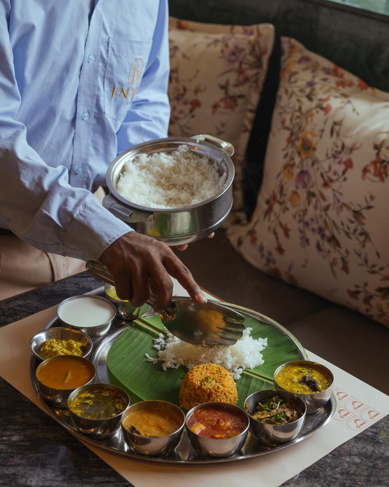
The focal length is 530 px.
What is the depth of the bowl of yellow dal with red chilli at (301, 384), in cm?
98.2
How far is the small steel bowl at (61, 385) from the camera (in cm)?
92.7
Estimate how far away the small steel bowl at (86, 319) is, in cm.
112.1
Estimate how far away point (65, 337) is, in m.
1.081
